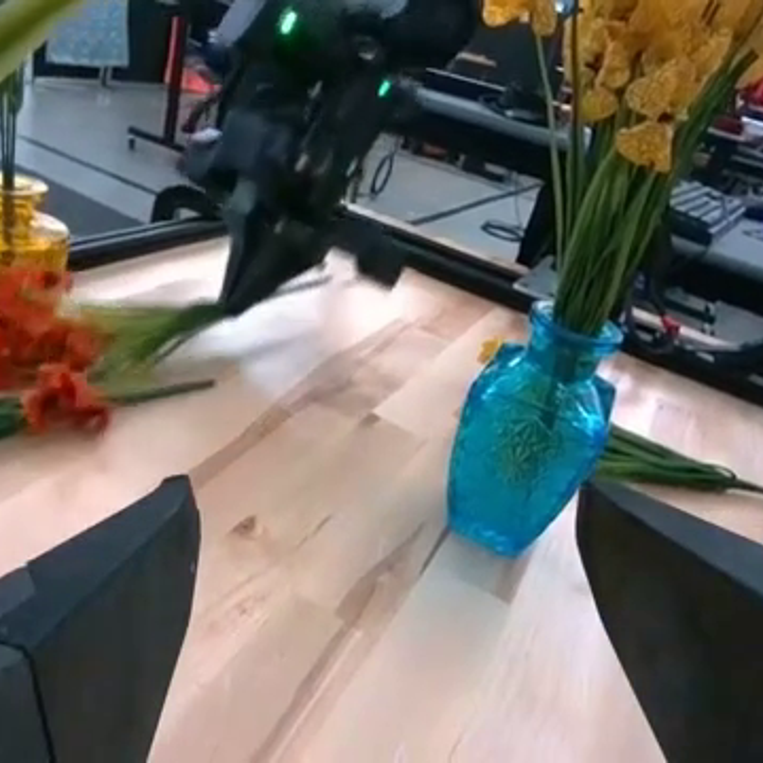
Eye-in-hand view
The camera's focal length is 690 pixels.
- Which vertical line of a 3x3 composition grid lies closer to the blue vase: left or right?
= right
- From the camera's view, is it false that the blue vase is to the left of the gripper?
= yes
